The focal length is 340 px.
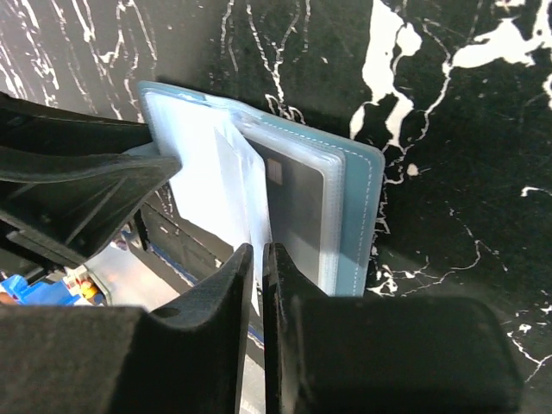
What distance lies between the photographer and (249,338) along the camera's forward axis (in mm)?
309

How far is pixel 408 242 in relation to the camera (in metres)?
0.14

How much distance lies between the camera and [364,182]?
0.436 ft

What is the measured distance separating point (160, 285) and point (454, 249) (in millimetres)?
376

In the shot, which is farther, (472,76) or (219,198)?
(219,198)

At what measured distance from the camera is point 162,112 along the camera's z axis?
19.2cm

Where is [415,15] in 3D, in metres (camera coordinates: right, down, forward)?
(0.040, -0.056, 0.097)

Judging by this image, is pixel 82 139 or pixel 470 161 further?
pixel 82 139

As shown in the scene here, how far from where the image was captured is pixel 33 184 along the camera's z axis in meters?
0.16

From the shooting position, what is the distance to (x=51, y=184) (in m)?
0.16

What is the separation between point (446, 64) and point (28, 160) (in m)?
0.17

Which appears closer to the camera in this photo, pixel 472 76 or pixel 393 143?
pixel 472 76

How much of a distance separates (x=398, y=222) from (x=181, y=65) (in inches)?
5.27

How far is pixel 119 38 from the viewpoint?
20.2cm

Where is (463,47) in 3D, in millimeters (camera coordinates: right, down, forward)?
(52, -45, 93)

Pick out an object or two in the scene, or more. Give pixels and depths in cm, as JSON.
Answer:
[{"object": "card holder", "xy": [358, 198], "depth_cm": 13.8}, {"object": "black credit card", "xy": [297, 211], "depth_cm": 16.0}]

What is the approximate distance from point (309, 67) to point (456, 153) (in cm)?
6.1

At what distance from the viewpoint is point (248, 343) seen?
0.32 m
